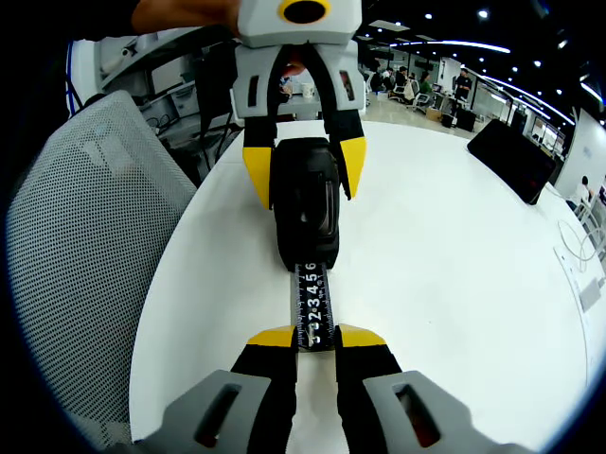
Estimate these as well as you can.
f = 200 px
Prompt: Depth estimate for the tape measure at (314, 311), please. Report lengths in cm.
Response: Somewhere near 12.6 cm.

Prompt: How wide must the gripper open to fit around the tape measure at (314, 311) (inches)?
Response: Something like 0.9 in.

